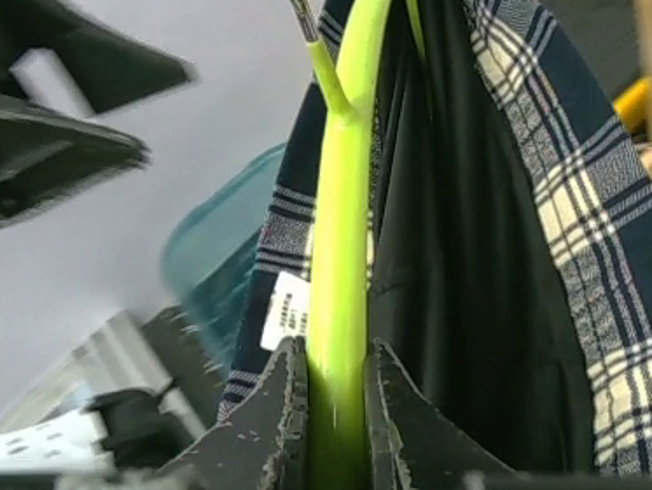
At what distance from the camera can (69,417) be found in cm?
59.7

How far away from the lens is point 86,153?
0.33 meters

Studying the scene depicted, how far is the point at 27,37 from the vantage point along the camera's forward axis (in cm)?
38.2

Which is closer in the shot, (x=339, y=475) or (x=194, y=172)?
(x=339, y=475)

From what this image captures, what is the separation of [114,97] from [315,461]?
328 mm

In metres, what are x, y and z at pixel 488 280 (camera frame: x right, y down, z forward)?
(0.056, 0.012, 0.234)

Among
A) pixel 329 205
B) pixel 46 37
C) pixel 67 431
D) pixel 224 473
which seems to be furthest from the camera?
pixel 67 431

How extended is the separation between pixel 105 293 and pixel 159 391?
17.7cm

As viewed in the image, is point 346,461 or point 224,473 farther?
point 346,461

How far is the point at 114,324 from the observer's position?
920mm

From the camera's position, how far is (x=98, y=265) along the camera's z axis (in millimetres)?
887

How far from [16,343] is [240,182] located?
1.162 feet

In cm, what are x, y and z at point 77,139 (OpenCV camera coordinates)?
(-11.5, -4.9, 32.2)

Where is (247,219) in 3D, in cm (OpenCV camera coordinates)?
(-10.2, -3.3, 90.0)

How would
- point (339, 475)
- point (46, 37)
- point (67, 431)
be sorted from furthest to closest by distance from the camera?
point (67, 431), point (46, 37), point (339, 475)

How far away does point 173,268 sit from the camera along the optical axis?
907 millimetres

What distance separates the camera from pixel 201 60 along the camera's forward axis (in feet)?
2.76

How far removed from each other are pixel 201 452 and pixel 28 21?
359 mm

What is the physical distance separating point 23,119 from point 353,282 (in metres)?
0.24

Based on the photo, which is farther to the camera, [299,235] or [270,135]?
[270,135]

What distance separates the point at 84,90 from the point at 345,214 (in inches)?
11.95

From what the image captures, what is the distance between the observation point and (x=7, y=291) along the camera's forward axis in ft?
2.74

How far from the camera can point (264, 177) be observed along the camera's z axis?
36.76 inches
